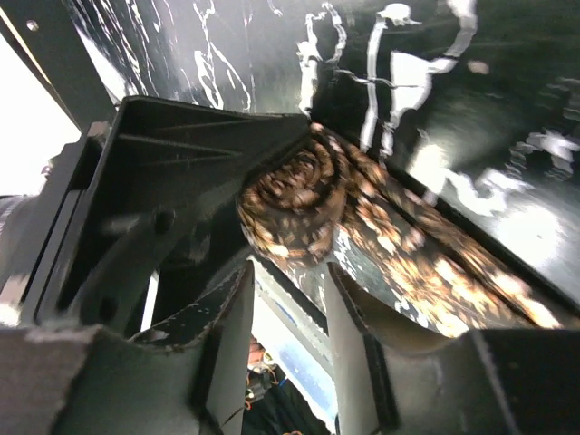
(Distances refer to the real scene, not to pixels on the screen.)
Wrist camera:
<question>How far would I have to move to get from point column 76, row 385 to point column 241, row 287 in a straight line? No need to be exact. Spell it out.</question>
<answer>Eight centimetres</answer>
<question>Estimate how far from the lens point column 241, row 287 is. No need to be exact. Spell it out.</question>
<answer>Eleven centimetres</answer>
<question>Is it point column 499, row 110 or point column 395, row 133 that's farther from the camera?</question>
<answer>Point column 395, row 133</answer>
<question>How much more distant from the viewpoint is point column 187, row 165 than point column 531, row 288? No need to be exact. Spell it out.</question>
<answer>Two centimetres</answer>
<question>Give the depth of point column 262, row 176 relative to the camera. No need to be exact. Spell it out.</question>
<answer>Fifteen centimetres</answer>
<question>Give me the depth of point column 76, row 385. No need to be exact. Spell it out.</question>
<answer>Three centimetres</answer>
